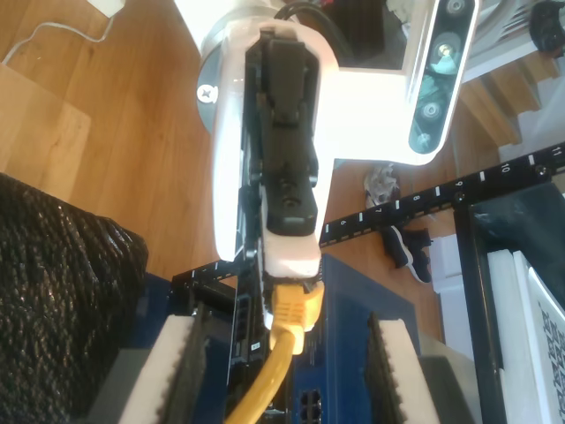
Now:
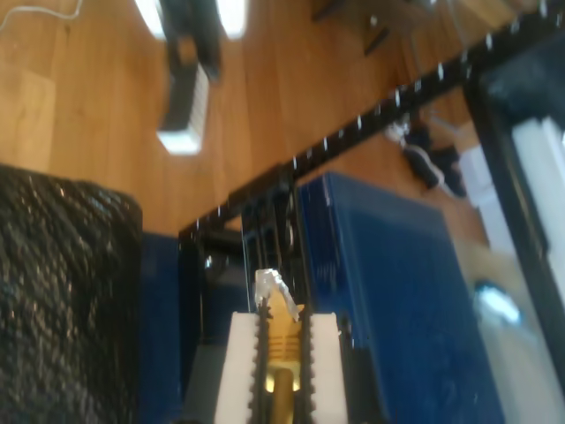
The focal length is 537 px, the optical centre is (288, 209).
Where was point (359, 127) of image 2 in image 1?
[360, 220]
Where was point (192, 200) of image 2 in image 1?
[173, 237]
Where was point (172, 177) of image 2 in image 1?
[159, 211]
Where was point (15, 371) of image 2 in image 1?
[13, 387]
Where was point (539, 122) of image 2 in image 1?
[511, 254]
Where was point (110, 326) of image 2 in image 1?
[101, 357]
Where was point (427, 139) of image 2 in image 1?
[404, 220]
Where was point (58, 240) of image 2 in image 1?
[73, 270]
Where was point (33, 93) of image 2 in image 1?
[69, 126]
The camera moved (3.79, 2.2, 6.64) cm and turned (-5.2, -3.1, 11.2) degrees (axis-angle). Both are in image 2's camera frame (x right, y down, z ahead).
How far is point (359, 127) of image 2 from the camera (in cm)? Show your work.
Same point in image 1: (360, 220)
Lens distortion: small
With the camera's turn undone = (360, 220) rotated by (5.2, 3.1, -11.2) degrees = (386, 154)
Parallax in x = 386 − 359 = 27 px
Pixels from centre = 386 − 288 = 98 px
Depth = (focal length × move right − pixels from centre × move ahead) ÷ parallax = (537 × 3.79 − 98 × 6.64) ÷ 27 = (2035.23 − 650.72) ÷ 27 = 1384.51 ÷ 27 = 51.3 cm
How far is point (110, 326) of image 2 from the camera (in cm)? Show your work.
Same point in image 1: (101, 357)
Lens distortion: small
With the camera's turn undone = (101, 357) rotated by (5.2, 3.1, -11.2) degrees = (163, 333)
Parallax in x = 163 − 110 = 53 px
Pixels from centre = 163 − 288 = -125 px
Depth = (focal length × move right − pixels from centre × move ahead) ÷ parallax = (537 × 3.79 − (-125) × 6.64) ÷ 53 = (2035.23 − (-830)) ÷ 53 = 2865.23 ÷ 53 = 54.1 cm
